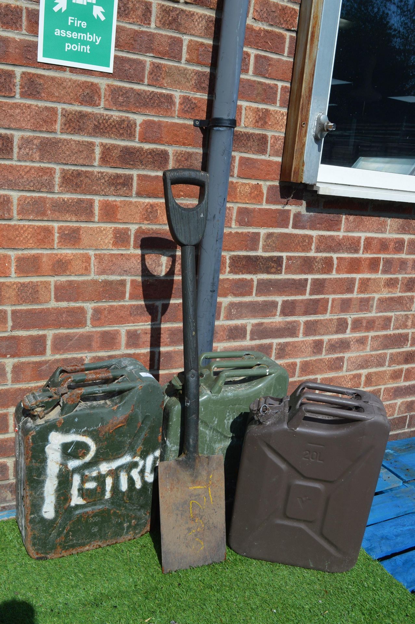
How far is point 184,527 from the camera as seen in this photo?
215 centimetres

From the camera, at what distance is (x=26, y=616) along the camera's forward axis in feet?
6.11

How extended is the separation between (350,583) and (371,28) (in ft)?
8.97

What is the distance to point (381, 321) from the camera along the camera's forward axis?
10.9ft

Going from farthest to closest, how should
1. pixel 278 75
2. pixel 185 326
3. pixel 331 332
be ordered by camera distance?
pixel 331 332 > pixel 278 75 > pixel 185 326

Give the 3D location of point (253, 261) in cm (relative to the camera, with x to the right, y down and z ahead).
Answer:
(23, -25, 275)

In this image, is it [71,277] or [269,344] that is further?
[269,344]

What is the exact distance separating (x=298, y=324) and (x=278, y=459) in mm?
1017

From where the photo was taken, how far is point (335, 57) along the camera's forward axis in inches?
111

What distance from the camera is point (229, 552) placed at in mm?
2268

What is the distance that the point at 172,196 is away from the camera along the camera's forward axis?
202 centimetres

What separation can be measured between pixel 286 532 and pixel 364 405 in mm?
600

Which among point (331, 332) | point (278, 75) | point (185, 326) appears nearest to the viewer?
point (185, 326)

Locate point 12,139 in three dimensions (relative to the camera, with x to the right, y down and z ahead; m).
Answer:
(-0.76, -0.67, 2.12)

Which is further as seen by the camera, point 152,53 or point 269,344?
point 269,344

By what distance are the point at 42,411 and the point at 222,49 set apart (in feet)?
5.45

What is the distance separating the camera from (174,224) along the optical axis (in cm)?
204

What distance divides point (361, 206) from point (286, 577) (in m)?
1.93

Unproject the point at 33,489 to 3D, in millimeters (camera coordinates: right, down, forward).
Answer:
(-642, 657, 2020)

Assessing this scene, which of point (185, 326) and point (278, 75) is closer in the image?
point (185, 326)

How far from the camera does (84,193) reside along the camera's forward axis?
2287mm

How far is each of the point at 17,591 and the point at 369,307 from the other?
2.32m

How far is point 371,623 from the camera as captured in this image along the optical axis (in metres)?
1.99
